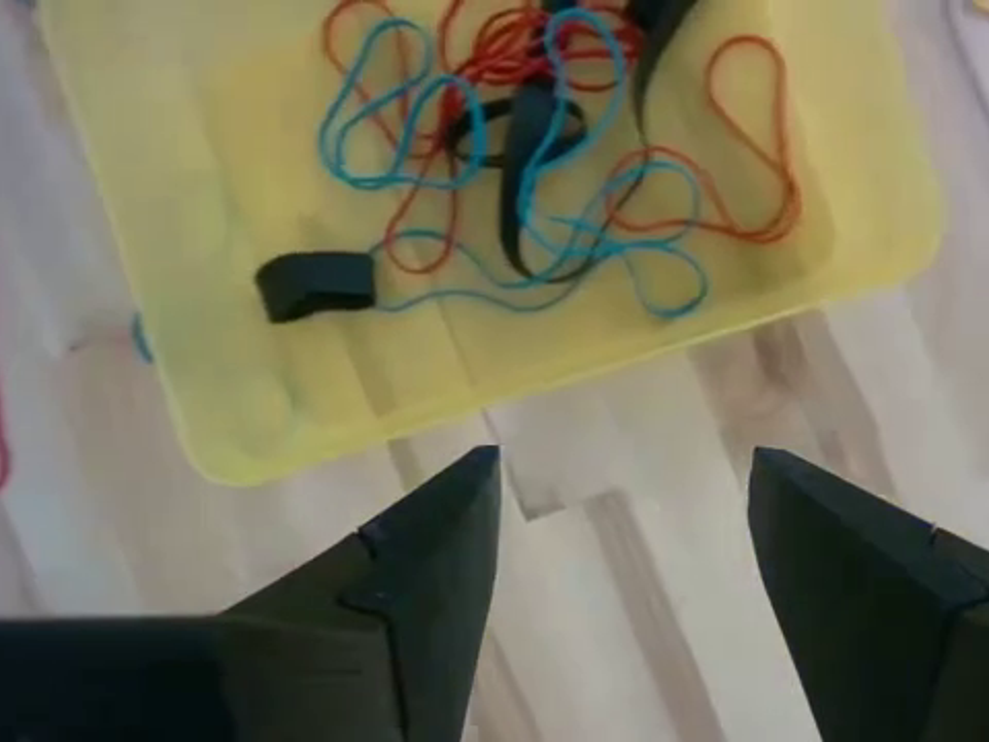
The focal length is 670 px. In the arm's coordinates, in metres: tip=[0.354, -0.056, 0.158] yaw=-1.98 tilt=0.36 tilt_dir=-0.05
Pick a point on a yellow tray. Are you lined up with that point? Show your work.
Yellow tray: pixel (198, 79)
Going straight down, the gripper lands at: (652, 405)
Offset right in the picture: about -0.192 m
Offset up in the picture: about 0.136 m
Picture right, in the arm's axes = (cos(yaw), sin(yaw)) = (cos(-1.98), sin(-1.98)) = (-0.398, -0.917)
Picture up, in the arm's axes = (-sin(yaw), cos(yaw)) = (0.917, -0.398)
Move = offset right * picture right + offset up * picture up = -0.192 * (-0.398, -0.917) + 0.136 * (0.917, -0.398) = (0.201, 0.122) m
New position = tip + move = (0.354, -0.056) + (0.201, 0.122) = (0.555, 0.066) m
Distance to move = sqrt(0.201^2 + 0.122^2) = 0.235 m
Lined up (within 0.02 m)? 0.235 >= 0.02, so no
